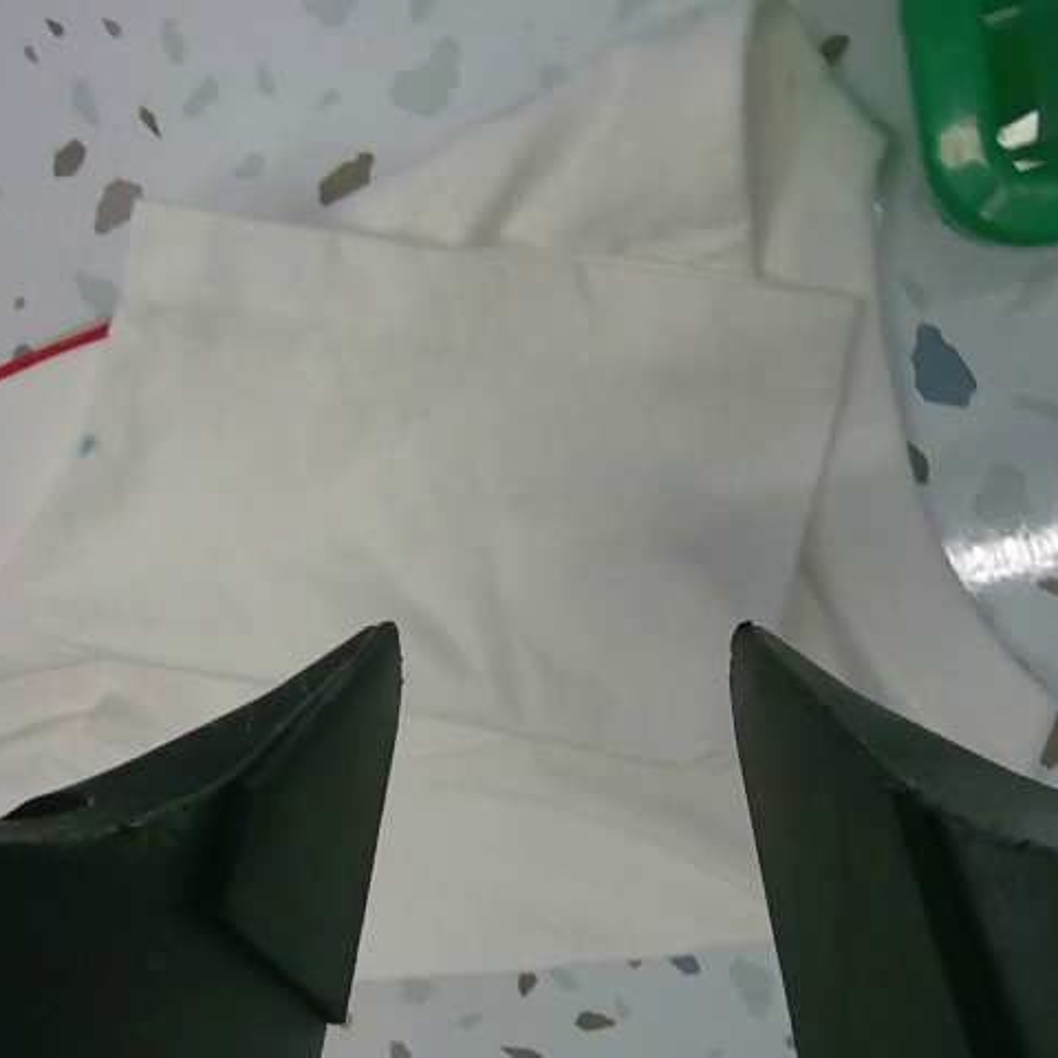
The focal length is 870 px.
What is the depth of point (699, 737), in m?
0.249
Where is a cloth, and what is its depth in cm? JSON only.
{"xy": [168, 516], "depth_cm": 27.9}
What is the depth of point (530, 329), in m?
0.233
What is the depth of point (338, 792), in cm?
10.9
